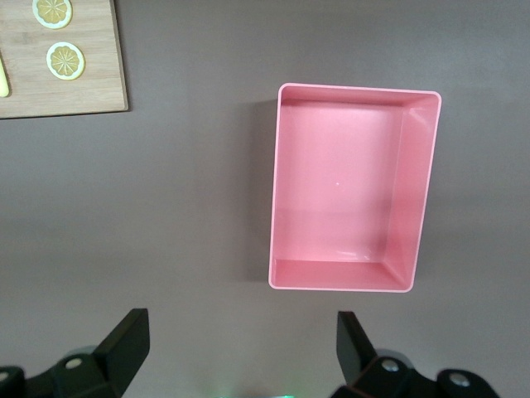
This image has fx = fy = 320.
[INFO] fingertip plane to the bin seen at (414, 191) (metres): 0.361
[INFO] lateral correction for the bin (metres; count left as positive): -0.254
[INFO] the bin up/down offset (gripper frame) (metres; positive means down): -0.033
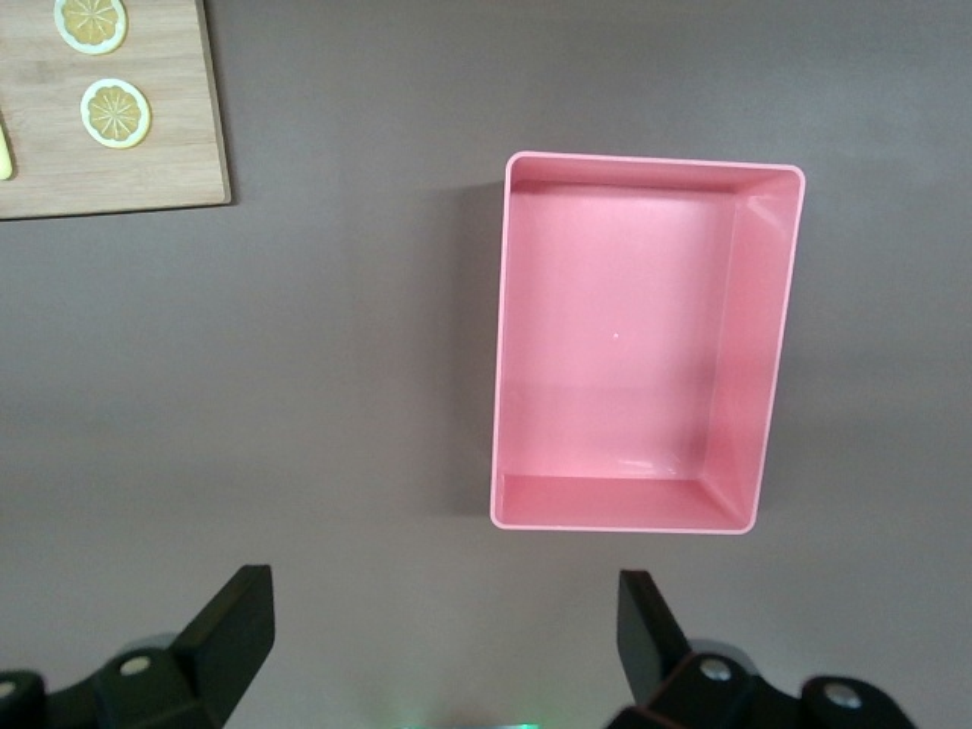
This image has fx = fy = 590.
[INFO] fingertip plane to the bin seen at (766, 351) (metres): 0.343
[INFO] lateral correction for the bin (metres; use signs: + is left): -0.252
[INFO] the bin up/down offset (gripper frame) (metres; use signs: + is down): -0.033
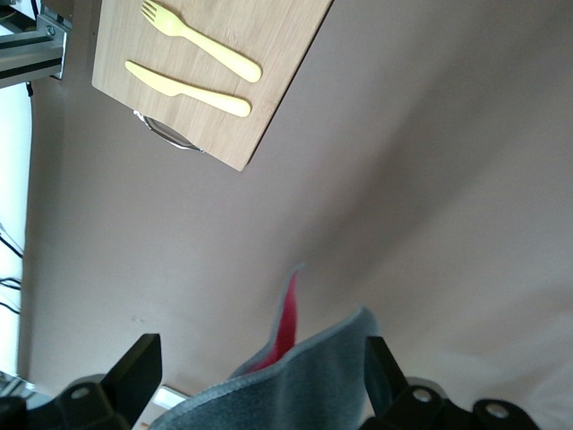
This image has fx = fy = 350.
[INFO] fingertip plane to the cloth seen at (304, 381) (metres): 0.013
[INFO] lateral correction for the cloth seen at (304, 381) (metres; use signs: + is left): -0.019
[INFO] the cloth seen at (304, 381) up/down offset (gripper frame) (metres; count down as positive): 0.028
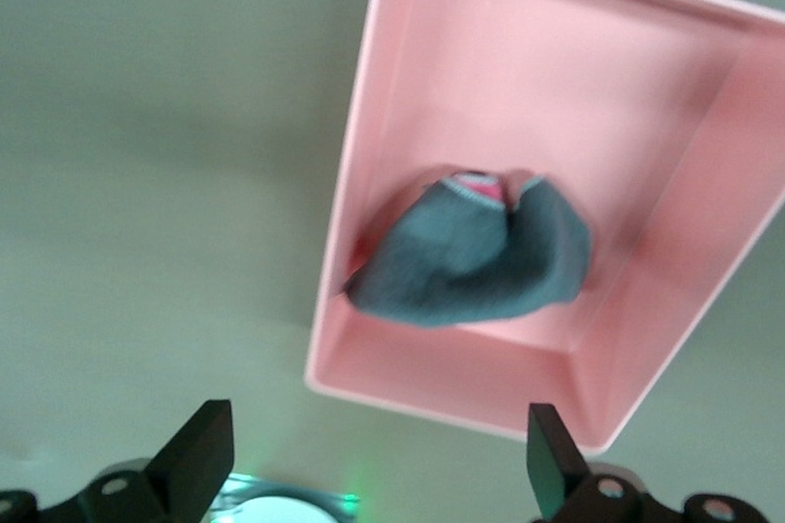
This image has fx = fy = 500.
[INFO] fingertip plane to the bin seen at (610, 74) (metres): 0.196
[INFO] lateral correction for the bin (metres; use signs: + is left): -0.144
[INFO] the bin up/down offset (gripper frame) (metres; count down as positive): -0.146
